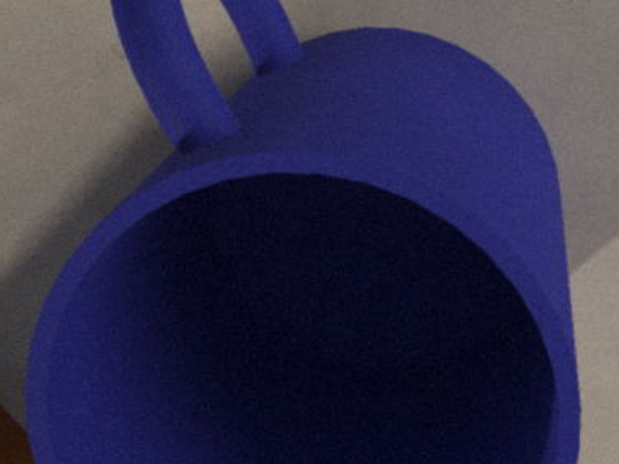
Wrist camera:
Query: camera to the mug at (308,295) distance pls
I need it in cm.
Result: 29.9
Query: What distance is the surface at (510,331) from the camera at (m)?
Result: 0.281
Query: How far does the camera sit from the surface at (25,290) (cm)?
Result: 31.3
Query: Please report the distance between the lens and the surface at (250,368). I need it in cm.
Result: 28.1
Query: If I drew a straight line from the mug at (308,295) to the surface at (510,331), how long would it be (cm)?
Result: 4.6
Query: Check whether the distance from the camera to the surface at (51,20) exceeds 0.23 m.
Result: yes
